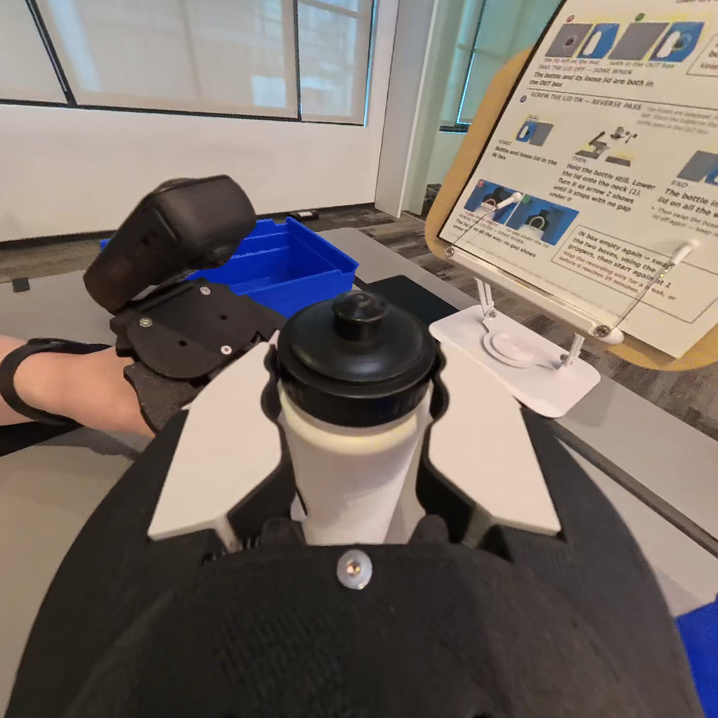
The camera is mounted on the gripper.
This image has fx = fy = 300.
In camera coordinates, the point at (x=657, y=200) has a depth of 10.4 inches.
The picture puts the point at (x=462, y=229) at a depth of 15.4 inches.
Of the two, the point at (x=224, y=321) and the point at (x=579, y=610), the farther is the point at (x=224, y=321).
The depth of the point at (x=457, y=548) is 2.1 inches.
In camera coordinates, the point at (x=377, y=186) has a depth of 133.2 inches.
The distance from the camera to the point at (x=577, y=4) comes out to 11.9 inches.
